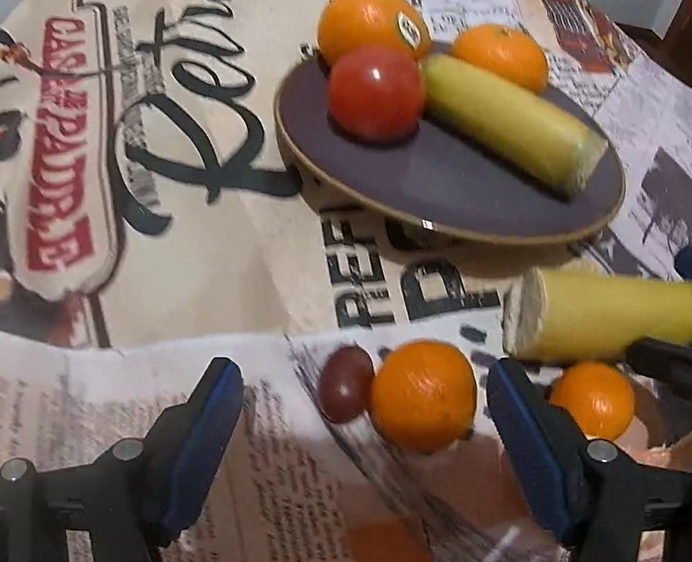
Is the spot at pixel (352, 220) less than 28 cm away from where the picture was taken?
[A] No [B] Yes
B
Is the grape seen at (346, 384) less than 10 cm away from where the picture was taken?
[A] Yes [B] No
B
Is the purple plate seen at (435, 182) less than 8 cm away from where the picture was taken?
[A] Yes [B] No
B
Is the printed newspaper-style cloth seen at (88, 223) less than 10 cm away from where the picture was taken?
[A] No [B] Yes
A
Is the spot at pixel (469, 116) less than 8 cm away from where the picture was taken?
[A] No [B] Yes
A
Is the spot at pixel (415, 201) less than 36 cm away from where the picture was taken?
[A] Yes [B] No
A
